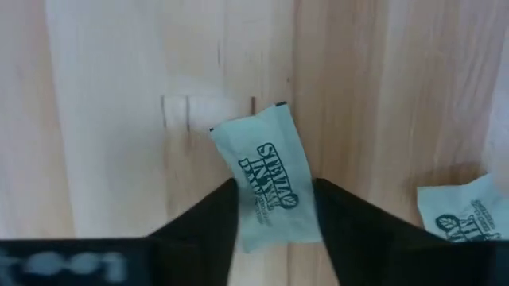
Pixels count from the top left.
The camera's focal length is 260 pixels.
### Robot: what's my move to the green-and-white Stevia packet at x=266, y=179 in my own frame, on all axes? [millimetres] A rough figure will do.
left 6, up 11, back 12

